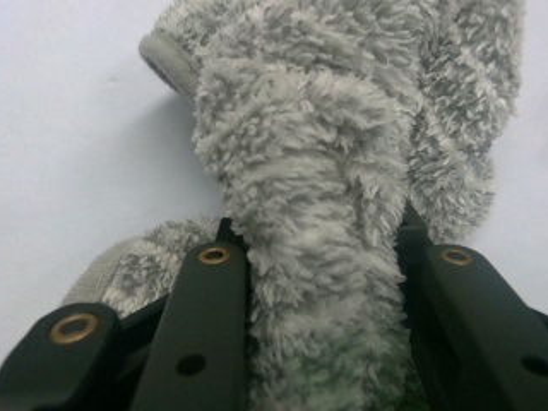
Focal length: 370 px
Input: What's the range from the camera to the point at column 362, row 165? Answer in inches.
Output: 3.0 in
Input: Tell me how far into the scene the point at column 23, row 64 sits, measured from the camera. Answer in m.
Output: 0.154 m
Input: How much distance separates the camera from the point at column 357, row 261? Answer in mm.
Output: 72 mm
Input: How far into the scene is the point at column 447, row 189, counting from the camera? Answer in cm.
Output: 9.8 cm
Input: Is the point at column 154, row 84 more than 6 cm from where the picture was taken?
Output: yes
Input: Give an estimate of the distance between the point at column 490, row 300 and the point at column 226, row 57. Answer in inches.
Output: 2.9 in
